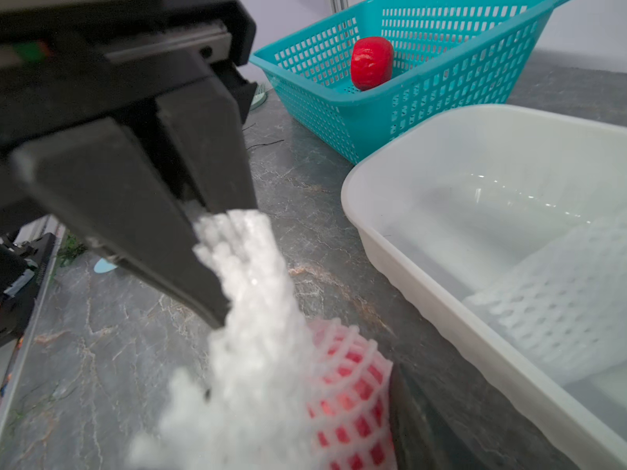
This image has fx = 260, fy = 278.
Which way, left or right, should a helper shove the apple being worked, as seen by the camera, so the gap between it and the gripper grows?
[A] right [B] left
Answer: [A]
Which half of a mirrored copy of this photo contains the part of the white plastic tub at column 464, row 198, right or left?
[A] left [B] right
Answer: [A]
